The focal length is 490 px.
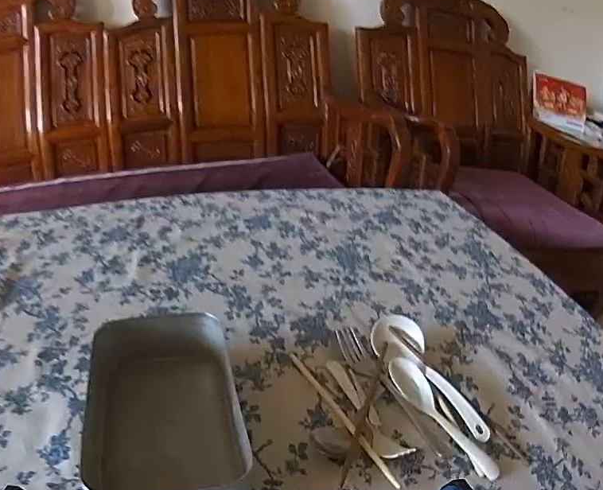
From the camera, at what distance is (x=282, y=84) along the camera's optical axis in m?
1.547

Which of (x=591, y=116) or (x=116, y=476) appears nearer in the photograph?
(x=116, y=476)

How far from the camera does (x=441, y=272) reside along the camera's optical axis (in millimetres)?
706

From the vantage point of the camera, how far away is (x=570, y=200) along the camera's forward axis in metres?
1.518

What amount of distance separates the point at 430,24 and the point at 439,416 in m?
1.567

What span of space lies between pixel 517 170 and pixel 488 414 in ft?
5.152

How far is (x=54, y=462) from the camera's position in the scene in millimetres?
341

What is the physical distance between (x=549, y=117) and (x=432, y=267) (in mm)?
1464

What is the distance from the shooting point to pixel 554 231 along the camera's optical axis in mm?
1236

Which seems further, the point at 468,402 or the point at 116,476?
the point at 468,402

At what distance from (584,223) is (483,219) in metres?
0.415

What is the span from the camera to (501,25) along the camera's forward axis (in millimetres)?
1656

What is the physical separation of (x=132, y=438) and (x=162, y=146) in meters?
1.250

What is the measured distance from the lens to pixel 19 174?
138.4 centimetres

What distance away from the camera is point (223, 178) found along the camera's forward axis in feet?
4.493

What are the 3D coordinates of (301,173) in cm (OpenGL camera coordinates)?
(0.2, 21.1, -142.3)

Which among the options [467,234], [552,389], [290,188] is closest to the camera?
[552,389]

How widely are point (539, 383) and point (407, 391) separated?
0.170 m

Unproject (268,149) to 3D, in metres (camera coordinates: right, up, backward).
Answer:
(-0.101, 0.315, -1.582)

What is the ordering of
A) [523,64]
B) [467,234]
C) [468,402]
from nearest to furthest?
[468,402]
[467,234]
[523,64]

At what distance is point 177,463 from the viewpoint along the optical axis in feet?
1.174

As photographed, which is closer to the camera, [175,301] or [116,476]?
[116,476]

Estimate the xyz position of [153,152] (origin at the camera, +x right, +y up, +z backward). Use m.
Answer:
(-0.457, 0.307, -1.489)
